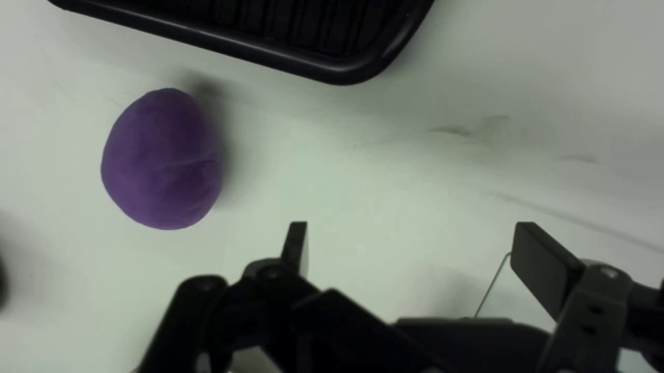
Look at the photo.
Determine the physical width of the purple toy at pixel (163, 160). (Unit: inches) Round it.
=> Roughly 3 inches.
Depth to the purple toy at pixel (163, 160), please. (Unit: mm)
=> It's about 207 millimeters away.
